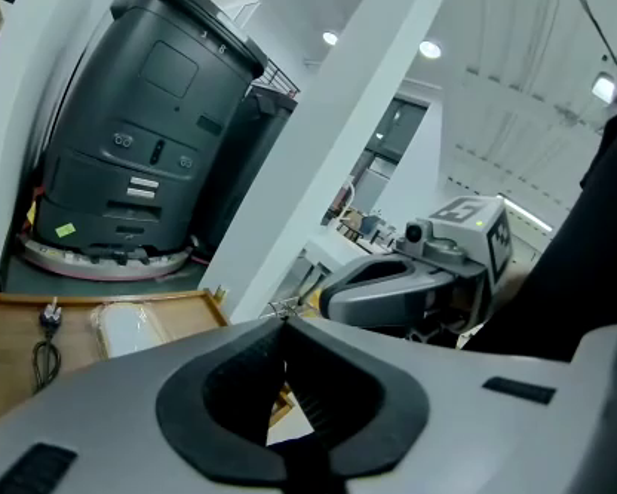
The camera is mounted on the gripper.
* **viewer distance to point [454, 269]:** 174 mm
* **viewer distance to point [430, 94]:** 4321 mm
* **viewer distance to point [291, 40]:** 4047 mm
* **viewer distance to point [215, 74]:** 561 mm
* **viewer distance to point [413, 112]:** 5487 mm
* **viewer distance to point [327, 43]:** 3997 mm
